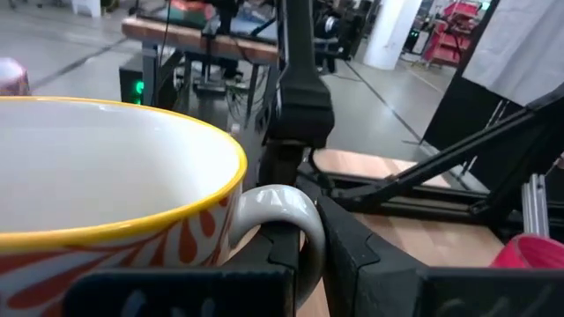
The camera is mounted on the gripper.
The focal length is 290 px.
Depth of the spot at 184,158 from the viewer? 0.114 meters
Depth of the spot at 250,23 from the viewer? 1.579 meters
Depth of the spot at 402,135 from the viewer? 2.967 meters
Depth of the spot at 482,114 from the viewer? 2.363 meters
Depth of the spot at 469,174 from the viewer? 2.555 meters
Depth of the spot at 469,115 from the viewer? 2.482 meters
